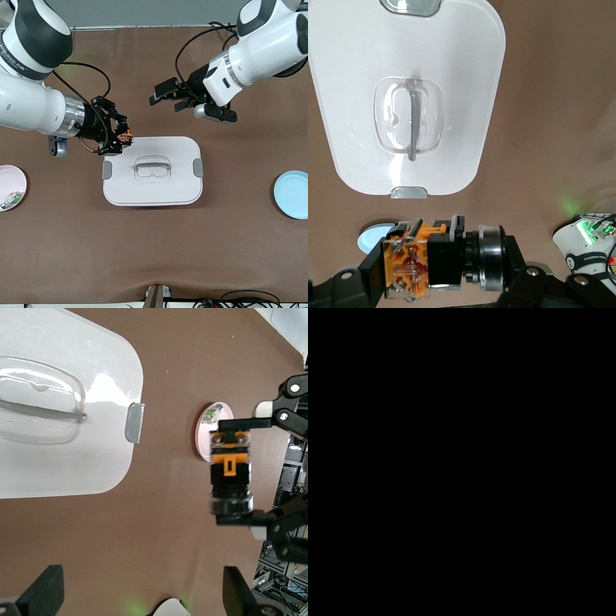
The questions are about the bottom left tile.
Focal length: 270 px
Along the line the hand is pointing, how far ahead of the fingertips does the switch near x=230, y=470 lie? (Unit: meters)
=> ~0.060m
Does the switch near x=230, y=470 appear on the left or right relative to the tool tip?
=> Right
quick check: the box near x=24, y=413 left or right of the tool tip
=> Left
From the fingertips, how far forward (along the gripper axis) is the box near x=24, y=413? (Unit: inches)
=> ~6.5in
